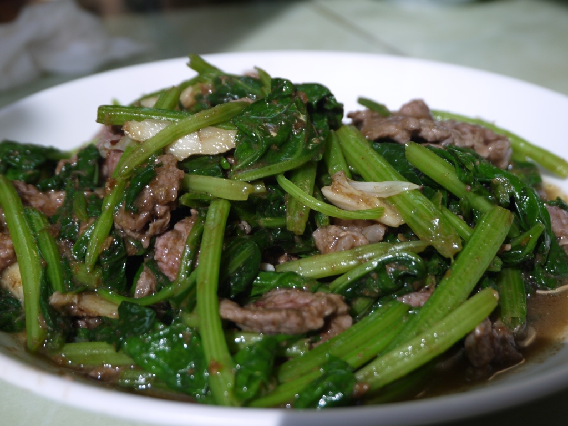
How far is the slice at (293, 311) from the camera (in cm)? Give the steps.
Edge pixels: (218, 311), (348, 311)
True span ≈ 3.3 cm
Apparent span = 348 - 218 = 130 px
Focal length ≈ 820 px
Depth = focal length × true span / apparent span = 820 × 3.3 / 130 = 20.8 cm
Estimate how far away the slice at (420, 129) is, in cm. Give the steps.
Edge pixels: (348, 114), (511, 149)
True span ≈ 6.4 cm
Apparent span = √((511 - 348)² + (149 - 114)²) = 167 px
Depth = focal length × true span / apparent span = 820 × 6.4 / 167 = 31.4 cm
